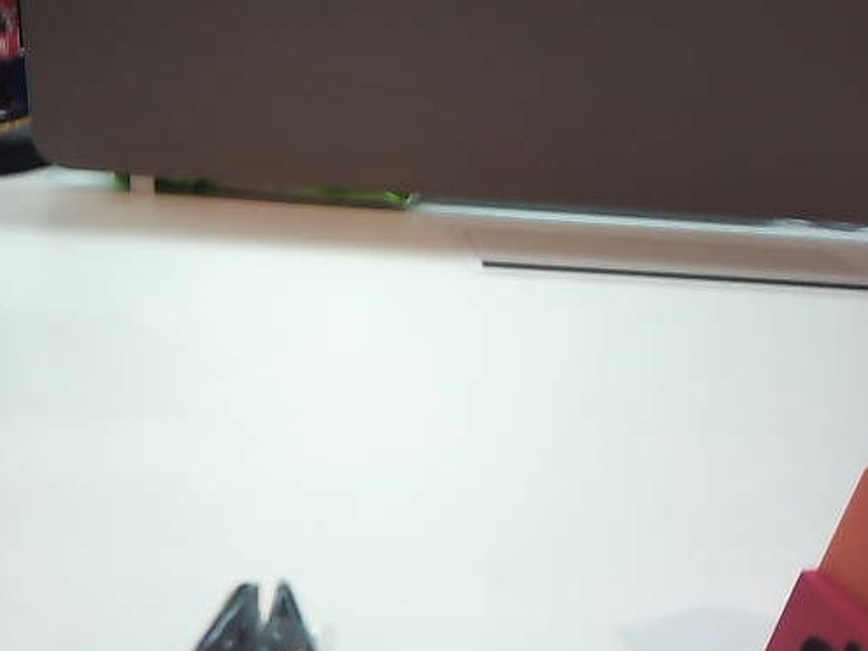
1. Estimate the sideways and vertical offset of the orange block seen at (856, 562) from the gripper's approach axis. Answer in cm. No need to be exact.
20 centimetres right, then 15 centimetres down
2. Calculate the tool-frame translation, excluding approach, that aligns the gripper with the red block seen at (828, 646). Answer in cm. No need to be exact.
19 centimetres right, then 18 centimetres down
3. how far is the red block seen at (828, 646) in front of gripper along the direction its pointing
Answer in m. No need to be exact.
0.13 metres
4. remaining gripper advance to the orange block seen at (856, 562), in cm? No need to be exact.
15 centimetres
